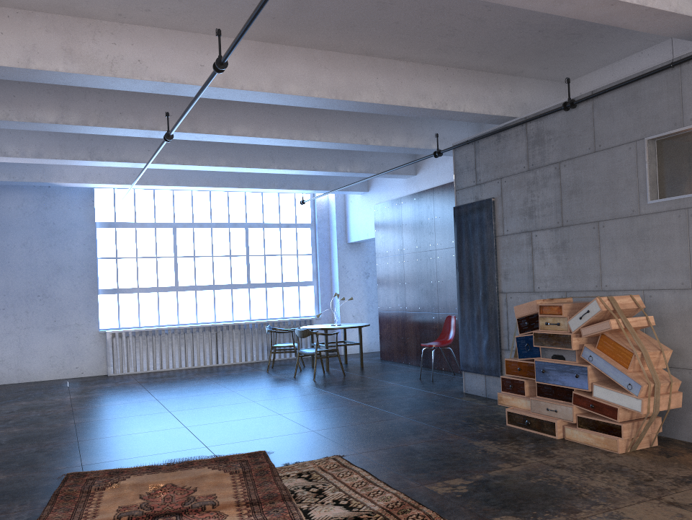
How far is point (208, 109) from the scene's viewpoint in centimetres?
808

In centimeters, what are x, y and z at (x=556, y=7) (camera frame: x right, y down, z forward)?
(155, -186, 471)

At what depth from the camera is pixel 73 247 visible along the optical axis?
12.5 meters

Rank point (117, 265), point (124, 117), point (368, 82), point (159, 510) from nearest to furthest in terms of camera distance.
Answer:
point (159, 510) < point (368, 82) < point (124, 117) < point (117, 265)

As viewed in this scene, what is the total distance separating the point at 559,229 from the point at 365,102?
8.23 feet

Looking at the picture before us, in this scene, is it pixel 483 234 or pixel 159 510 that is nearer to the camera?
pixel 159 510

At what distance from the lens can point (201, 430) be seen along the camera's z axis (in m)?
6.92

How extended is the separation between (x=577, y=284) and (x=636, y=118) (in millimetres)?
1740

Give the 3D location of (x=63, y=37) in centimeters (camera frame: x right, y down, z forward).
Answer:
(-247, -194, 573)

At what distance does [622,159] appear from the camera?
6.04 meters

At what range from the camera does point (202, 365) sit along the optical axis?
1311 centimetres

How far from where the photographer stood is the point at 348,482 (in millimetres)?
4708

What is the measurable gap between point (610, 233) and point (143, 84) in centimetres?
471

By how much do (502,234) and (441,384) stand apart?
2681 mm

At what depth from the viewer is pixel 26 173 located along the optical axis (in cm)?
1079

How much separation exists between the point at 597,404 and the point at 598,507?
5.12 feet

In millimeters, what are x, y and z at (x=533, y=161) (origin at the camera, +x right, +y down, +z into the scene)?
(2127, -1108, 7184)

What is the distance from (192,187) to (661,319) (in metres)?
8.66

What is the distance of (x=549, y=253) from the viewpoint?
6979 millimetres

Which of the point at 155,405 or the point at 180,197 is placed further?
the point at 180,197

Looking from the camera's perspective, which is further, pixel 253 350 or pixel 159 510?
pixel 253 350

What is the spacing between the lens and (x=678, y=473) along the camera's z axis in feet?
15.0

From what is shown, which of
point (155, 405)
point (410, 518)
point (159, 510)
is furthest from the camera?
point (155, 405)
